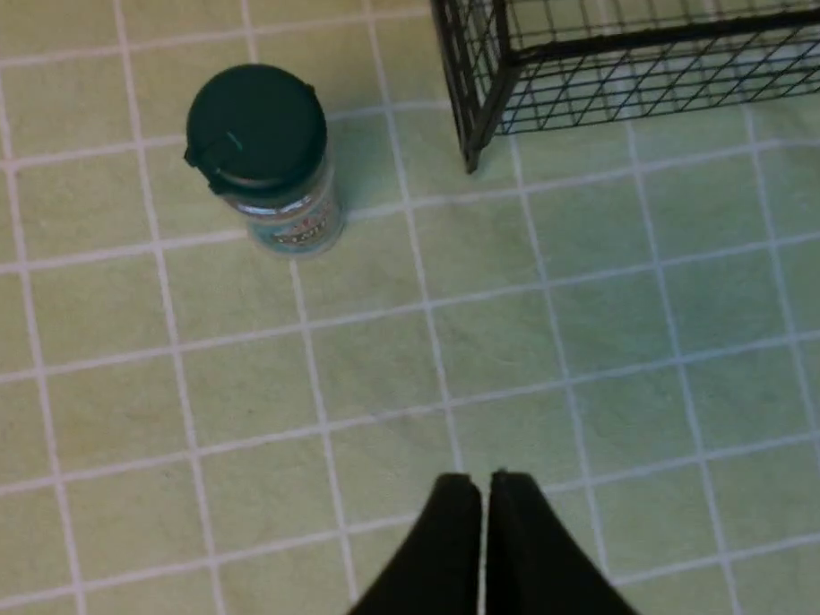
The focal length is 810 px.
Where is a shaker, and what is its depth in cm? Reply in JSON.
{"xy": [273, 164], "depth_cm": 21.1}
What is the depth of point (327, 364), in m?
0.307
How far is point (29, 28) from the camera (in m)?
0.310
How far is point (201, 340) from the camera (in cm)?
30.4
